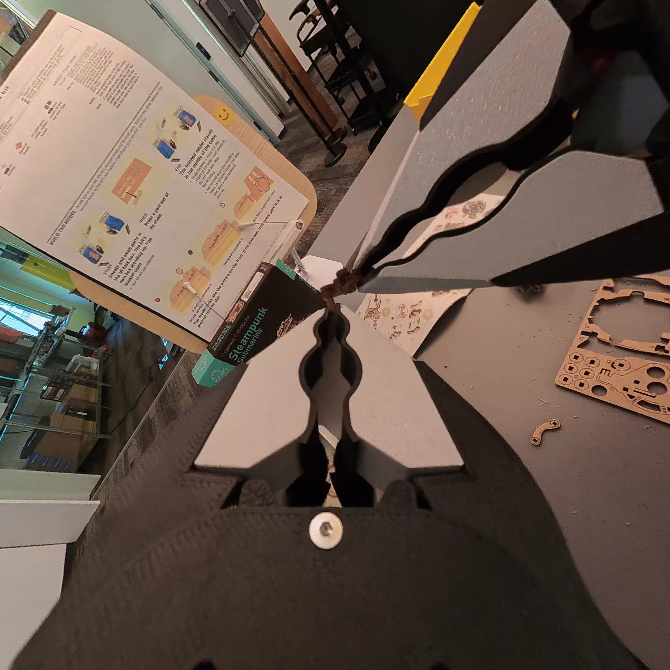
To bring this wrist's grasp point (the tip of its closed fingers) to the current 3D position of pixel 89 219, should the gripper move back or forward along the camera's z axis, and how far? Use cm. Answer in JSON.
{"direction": "forward", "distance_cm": 22.2}

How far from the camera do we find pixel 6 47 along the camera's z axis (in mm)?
2973

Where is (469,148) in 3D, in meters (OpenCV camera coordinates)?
(0.044, -0.061, 0.092)

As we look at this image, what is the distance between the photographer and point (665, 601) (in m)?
0.190

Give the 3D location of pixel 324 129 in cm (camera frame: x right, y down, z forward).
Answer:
(-9.8, -195.1, 267.4)

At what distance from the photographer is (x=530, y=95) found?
7.9 cm

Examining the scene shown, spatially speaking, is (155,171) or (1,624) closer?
(155,171)

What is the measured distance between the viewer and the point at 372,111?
7.112ft

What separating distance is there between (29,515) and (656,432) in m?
3.648

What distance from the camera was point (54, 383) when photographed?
342.0 centimetres

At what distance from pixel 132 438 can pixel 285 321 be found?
314.8 centimetres

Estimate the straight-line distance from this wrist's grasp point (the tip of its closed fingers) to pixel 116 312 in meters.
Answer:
0.406

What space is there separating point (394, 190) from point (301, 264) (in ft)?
1.668

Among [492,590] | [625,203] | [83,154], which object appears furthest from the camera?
[83,154]

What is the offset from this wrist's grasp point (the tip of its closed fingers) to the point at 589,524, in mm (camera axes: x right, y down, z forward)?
(204, 166, 72)

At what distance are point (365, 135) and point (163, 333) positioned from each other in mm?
2557

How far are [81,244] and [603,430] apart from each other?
620 millimetres

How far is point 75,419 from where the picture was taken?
2962 mm

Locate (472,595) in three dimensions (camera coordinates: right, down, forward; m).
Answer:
(0.021, 0.040, 0.043)

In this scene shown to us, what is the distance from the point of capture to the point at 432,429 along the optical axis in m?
0.073

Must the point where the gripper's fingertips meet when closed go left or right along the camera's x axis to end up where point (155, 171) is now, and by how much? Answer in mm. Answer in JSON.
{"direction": "left", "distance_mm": 247}

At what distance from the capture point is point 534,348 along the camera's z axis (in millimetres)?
301

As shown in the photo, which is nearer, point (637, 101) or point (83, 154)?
point (637, 101)

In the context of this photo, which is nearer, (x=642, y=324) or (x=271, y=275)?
(x=642, y=324)

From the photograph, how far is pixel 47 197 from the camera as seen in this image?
362mm

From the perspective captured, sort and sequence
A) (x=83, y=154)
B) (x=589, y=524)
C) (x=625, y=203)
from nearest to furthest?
(x=625, y=203) → (x=589, y=524) → (x=83, y=154)
